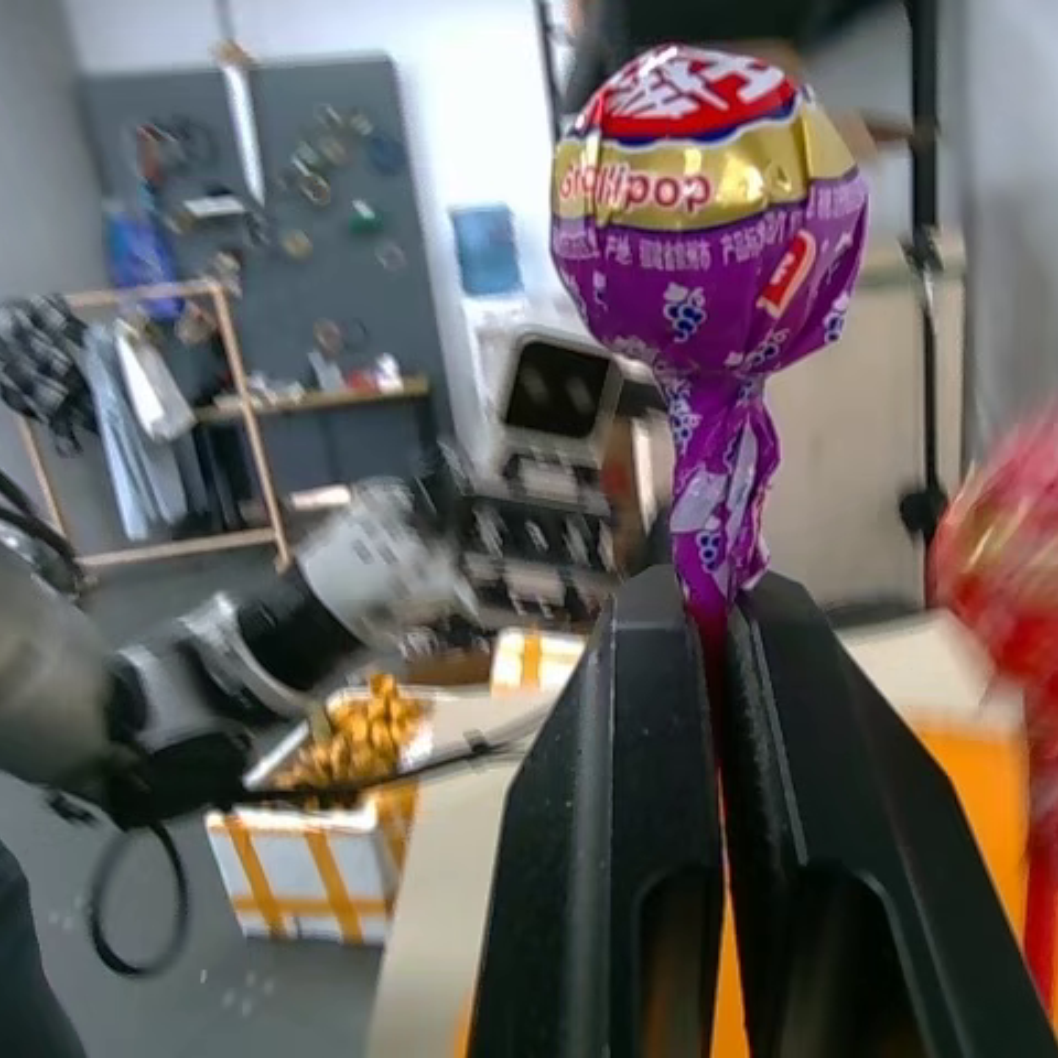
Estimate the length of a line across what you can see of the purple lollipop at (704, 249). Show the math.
Physical size: about 5.9 cm
Edges: (680, 585), (720, 48)
Size in the image = sqrt((720 - 680)^2 + (585 - 48)^2) = 538 px
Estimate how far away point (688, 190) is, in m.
0.084
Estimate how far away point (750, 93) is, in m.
0.089
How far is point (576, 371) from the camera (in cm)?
30.0
